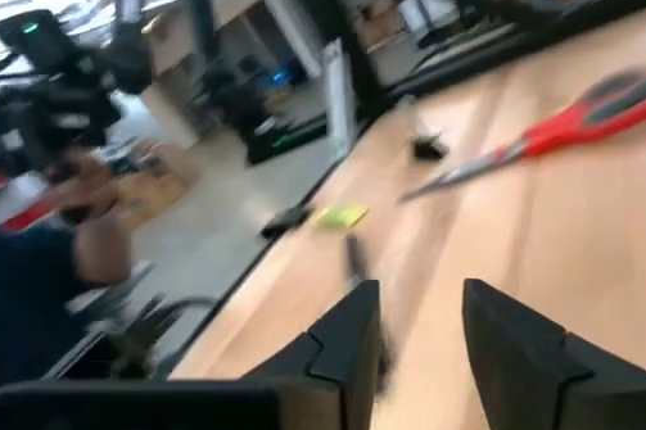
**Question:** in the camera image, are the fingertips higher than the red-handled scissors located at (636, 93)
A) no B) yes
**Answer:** A) no

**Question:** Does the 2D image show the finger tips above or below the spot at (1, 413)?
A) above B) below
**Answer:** A) above

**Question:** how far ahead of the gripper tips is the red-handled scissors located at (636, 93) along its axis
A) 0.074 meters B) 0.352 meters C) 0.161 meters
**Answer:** C) 0.161 meters

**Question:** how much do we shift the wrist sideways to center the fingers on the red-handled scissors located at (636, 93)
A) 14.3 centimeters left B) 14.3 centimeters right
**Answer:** B) 14.3 centimeters right

